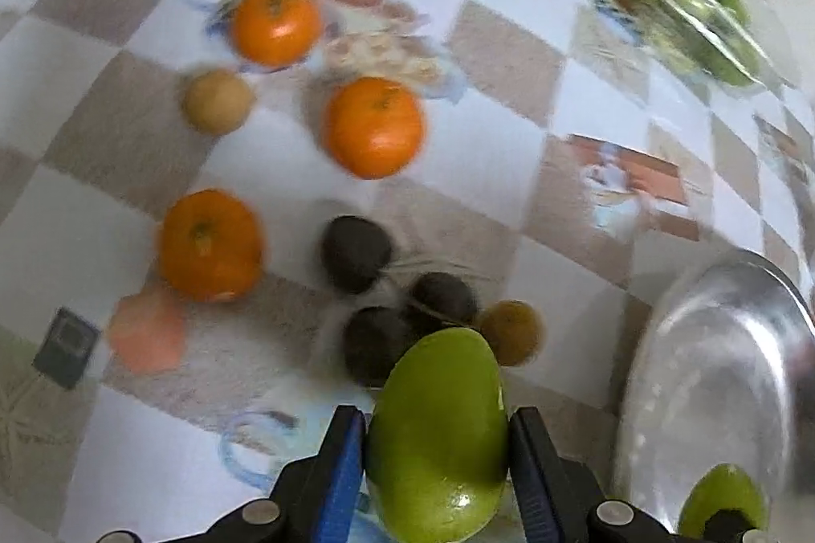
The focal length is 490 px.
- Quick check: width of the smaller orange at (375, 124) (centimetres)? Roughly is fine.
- around 4 centimetres
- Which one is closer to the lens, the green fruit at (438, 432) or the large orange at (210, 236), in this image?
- the green fruit
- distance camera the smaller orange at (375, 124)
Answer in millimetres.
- around 168 millimetres
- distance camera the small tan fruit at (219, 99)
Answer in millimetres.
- around 158 millimetres
